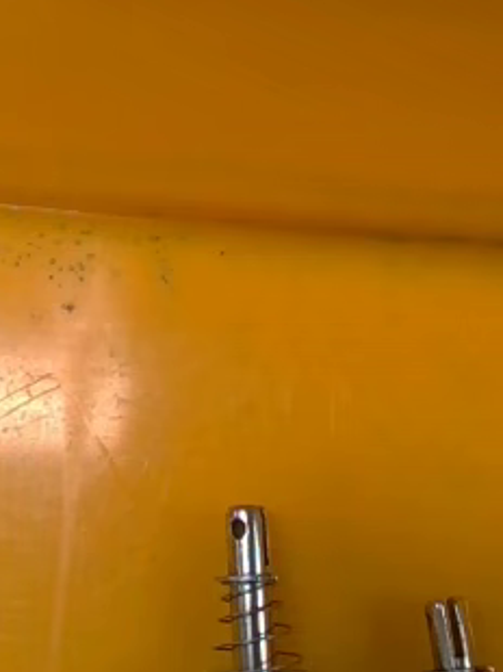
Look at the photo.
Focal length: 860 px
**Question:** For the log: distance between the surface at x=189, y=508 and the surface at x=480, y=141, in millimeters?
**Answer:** Approximately 64 millimeters.

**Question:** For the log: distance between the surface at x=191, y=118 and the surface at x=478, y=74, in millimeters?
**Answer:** Approximately 33 millimeters.

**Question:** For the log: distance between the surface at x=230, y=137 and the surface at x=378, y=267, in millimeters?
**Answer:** Approximately 37 millimeters.

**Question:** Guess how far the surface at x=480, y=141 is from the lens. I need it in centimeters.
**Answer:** Its depth is about 11 centimeters.

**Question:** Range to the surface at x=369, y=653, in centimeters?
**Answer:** That's 12 centimeters.

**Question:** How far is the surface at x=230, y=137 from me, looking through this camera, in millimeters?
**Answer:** About 110 millimeters.

